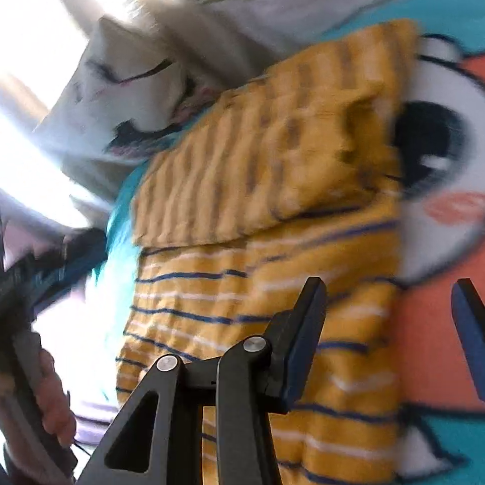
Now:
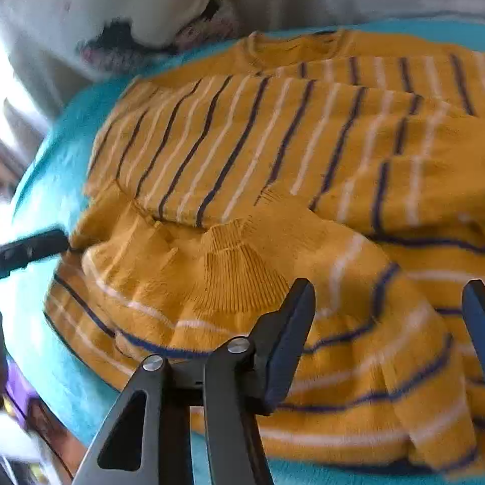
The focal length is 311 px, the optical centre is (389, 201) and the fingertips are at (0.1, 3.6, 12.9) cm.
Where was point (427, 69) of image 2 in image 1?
[318, 64]
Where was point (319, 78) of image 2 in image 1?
[244, 106]
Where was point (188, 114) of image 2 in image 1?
[177, 166]
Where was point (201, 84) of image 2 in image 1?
[185, 142]
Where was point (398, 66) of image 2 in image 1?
[297, 71]
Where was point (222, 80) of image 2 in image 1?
[194, 134]
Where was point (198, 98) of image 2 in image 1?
[181, 152]
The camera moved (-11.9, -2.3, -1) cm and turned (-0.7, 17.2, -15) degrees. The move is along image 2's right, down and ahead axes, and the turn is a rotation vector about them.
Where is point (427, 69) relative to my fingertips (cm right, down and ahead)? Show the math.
In image 1: (318, 64)
Lens distortion: significant, but it mostly cancels in the depth
Without the rotation = (318, 64) rotated by (0.7, -17.2, 15) degrees = (255, 17)
Parallax in x = 255 - 427 = -172 px
Pixels from centre = 255 - 389 = -134 px
Depth = (focal length · move right - pixels from centre · move ahead) / parallax = (311 · (-11.9) - (-134) · (-1)) / (-172) = (-3700.9 - 134) / (-172) = -3834.9 / (-172) = 22.3 cm
Right of the camera ≈ 3.0 cm
Down from the camera ≈ -10.2 cm
Offset = (right, down, depth) - fingertips = (3.0, -10.2, 22.3) - (0.1, 3.6, 12.9) = (2.9, -13.8, 9.4) cm
Between the fingers? no
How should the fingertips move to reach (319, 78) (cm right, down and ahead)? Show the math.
In image 1: (244, 106)
Lens distortion: significant, but it mostly cancels in the depth
Without the rotation = (244, 106) rotated by (0.7, -17.2, 15) degrees = (147, 27)
Parallax in x = 147 - 319 = -172 px
Pixels from centre = 147 - 389 = -242 px
Depth = (focal length · move right - pixels from centre · move ahead) / parallax = (311 · (-11.9) - (-242) · (-1)) / (-172) = (-3700.9 - 242) / (-172) = -3942.9 / (-172) = 22.9 cm
Right of the camera ≈ -5.5 cm
Down from the camera ≈ -9.8 cm
Offset = (right, down, depth) - fingertips = (-5.5, -9.8, 22.9) - (0.1, 3.6, 12.9) = (-5.6, -13.4, 10.0) cm
Between the fingers? no
